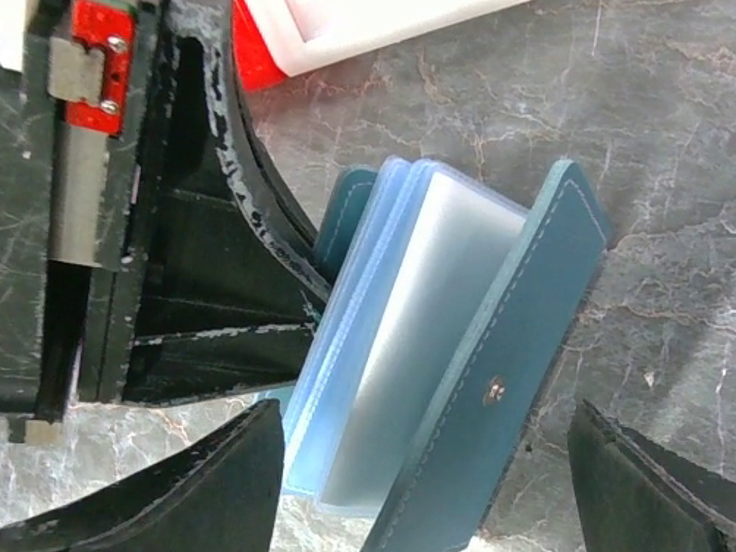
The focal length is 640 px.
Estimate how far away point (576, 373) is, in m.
0.198
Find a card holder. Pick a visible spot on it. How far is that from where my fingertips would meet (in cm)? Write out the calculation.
Where the fingertips would meet: pixel (425, 411), depth ≈ 15.0 cm
Card holder: pixel (468, 270), depth ≈ 16.9 cm
Ahead = object depth − fingertip depth = 16.9 − 15.0 = 1.9 cm
Right of the fingertips ≈ 1.1 cm
Down from the fingertips ≈ -3.5 cm
Straight-line distance = √(ahead² + right² + down²) = √(1.9² + 1.1² + (-3.5)²) = 4.1 cm
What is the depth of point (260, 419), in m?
0.127
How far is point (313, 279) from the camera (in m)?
0.159
